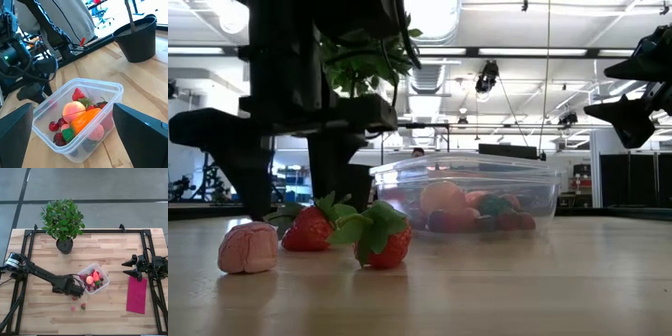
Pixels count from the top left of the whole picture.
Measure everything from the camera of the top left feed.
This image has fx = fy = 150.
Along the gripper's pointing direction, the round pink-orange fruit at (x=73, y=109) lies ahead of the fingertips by 182 mm.
